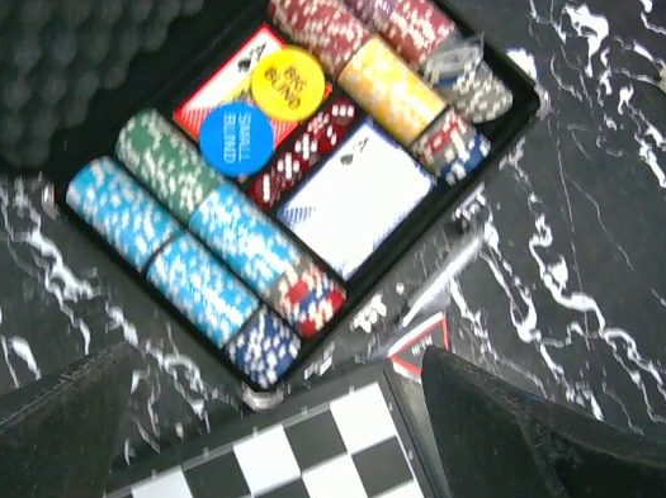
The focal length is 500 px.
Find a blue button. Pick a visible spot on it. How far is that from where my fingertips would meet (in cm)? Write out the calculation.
Where the fingertips would meet: pixel (276, 357), depth ≈ 14.9 cm
Blue button: pixel (236, 137), depth ≈ 33.2 cm
Ahead = object depth - fingertip depth = 33.2 - 14.9 = 18.3 cm
Right of the fingertips ≈ -2.9 cm
Down from the fingertips ≈ -12.5 cm
Straight-line distance = sqrt(ahead^2 + right^2 + down^2) = sqrt(18.3^2 + (-2.9)^2 + (-12.5)^2) = 22.4 cm
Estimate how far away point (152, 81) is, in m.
0.324
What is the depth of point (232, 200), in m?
0.318
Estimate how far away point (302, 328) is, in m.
0.320
